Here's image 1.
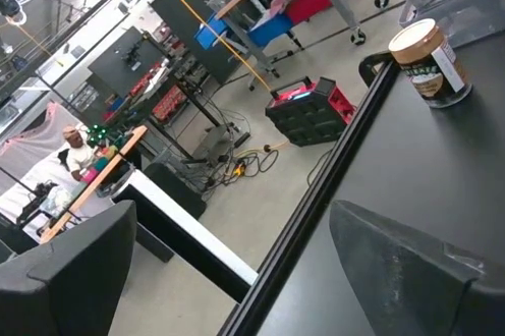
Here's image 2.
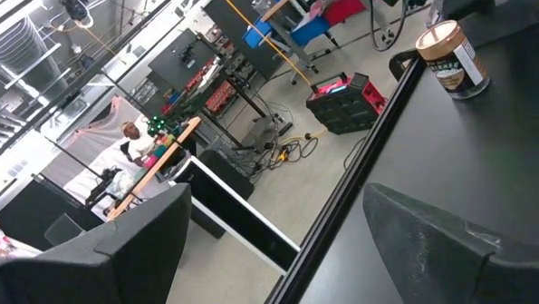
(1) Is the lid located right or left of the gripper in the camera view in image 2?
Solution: right
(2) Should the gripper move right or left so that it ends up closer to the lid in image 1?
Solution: right
